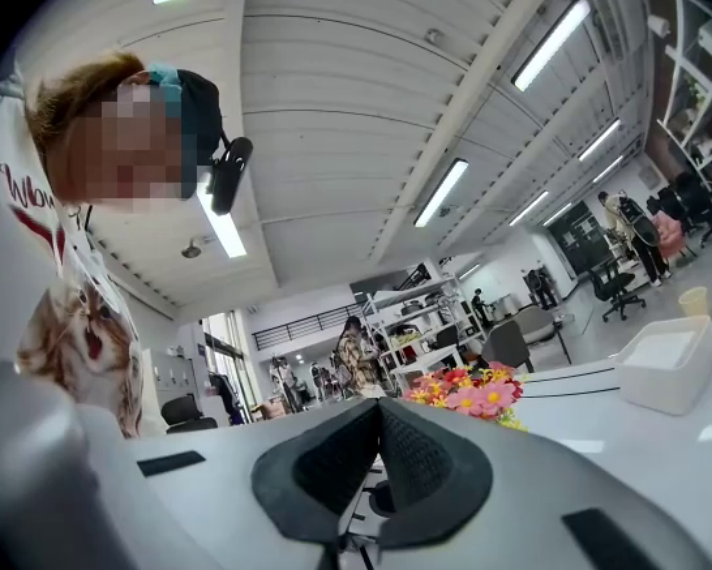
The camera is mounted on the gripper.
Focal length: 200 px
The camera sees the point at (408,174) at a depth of 2.40 m.
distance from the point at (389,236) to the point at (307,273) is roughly 1.68 m
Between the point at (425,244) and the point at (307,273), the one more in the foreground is the point at (307,273).
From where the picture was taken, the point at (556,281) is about 3.43 m away.
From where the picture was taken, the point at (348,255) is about 3.77 m away.
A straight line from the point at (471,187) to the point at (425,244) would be 1.68 m long.
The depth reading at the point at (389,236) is 3.35 m.
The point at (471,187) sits 2.99 m from the camera.
